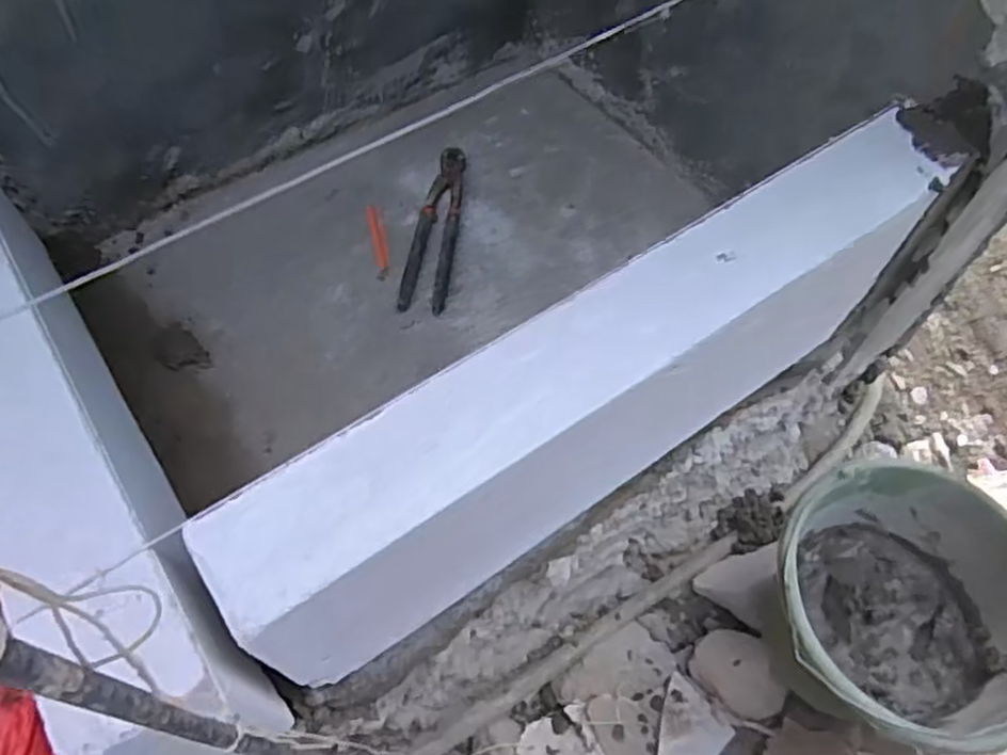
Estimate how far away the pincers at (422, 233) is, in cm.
79.3
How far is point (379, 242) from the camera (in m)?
0.788
